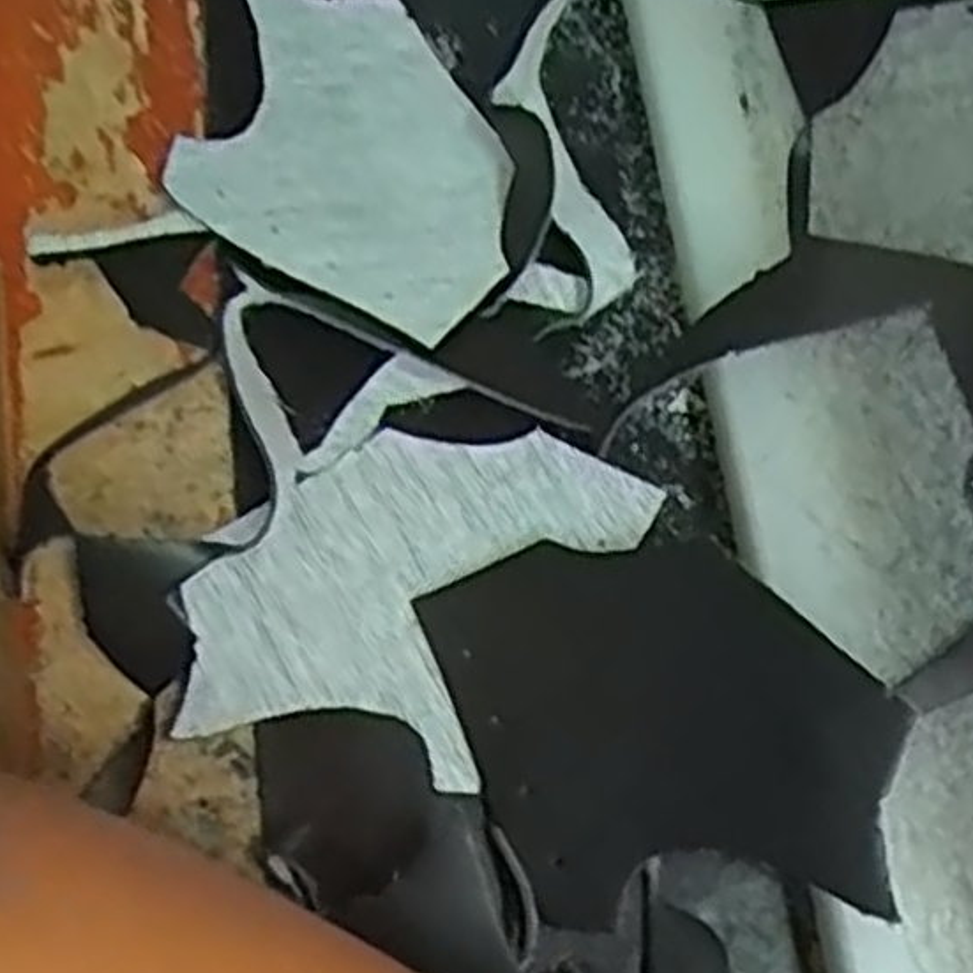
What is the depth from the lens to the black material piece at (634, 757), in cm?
34.0
